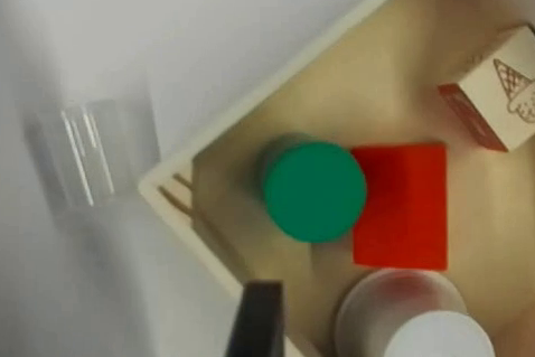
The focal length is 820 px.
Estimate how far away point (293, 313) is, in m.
0.299
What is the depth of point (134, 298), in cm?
29.2
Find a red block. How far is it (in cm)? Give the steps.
Location: (399, 234)
Opposite edges: (400, 146), (400, 268)
Size in pixels = 268 - 146 = 122 px
Actual size ≈ 4.0 cm
Depth = focal length · actual size / size in pixels = 820 · 4.0 / 122 = 26.9 cm
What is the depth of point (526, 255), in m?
0.312
